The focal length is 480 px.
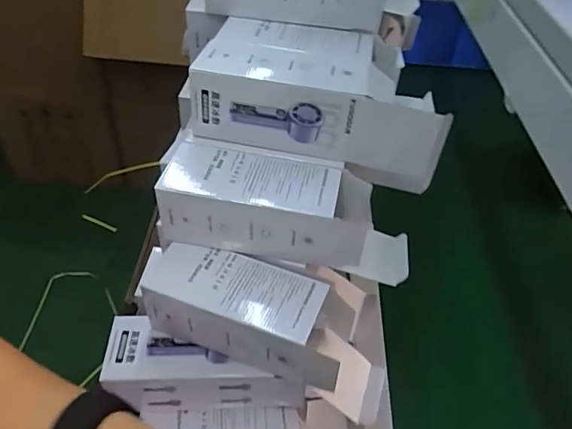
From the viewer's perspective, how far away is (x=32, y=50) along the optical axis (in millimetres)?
1567

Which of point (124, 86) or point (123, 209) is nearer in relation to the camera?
point (124, 86)

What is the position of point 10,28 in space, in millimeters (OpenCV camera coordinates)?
(-894, -604, 1560)

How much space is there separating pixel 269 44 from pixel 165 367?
33.8 centimetres

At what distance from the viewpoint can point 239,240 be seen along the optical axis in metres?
0.455

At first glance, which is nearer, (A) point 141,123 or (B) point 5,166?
(A) point 141,123

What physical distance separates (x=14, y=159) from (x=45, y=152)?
0.289 meters

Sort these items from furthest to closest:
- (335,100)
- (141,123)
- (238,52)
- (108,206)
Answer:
1. (108,206)
2. (141,123)
3. (238,52)
4. (335,100)

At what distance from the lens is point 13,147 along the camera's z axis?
79.21 inches

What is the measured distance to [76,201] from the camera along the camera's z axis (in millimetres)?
1901

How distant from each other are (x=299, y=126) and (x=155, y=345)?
0.840 ft

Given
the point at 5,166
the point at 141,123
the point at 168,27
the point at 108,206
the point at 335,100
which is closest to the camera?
the point at 335,100

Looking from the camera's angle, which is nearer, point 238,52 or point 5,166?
point 238,52

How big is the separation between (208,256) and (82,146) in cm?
147.9

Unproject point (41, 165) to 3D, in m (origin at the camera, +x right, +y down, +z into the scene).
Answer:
(-0.990, -0.200, 1.949)

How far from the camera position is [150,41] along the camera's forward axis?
1411 mm

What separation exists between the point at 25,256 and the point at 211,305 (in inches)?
73.02

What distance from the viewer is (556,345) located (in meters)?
0.740

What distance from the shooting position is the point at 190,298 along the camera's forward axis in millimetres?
433

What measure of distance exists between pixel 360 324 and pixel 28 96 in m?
1.598

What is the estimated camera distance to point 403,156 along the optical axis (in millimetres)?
437

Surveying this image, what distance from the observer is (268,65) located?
1.483 ft

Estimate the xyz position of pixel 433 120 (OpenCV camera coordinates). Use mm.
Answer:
(125, -80, 410)
